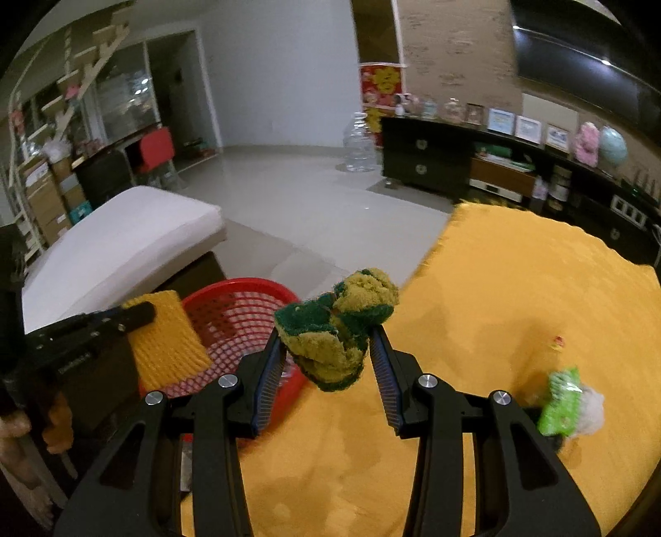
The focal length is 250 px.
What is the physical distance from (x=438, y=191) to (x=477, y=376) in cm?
138.0

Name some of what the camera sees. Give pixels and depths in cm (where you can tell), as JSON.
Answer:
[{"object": "green wrapper", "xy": [560, 397]}, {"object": "small red-and-yellow scrap", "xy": [558, 343]}, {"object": "yellow cloth", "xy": [517, 298], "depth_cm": 24.7}, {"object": "crumpled green-and-yellow scouring sponge", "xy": [337, 331], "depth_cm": 10.3}]

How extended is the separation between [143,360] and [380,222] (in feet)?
3.643

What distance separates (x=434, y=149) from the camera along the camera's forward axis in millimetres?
1101

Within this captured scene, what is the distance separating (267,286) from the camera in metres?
0.295

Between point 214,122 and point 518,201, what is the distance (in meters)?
3.657

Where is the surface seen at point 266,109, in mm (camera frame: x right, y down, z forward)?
(-659, -1713, 2230)

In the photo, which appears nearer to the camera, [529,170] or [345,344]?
[345,344]

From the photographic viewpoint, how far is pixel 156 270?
0.409 metres

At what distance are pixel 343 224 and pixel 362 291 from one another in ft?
3.593

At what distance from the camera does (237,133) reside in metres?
2.760

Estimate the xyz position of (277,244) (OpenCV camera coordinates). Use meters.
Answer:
(-0.227, -0.121, 1.114)

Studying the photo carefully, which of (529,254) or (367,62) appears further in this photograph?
(367,62)

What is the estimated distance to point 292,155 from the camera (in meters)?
2.283

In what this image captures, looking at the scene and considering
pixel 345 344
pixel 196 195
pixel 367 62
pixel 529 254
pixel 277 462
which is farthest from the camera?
pixel 196 195

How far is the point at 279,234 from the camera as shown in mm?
1176

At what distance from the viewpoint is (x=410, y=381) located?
0.257 ft

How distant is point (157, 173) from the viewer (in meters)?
2.035
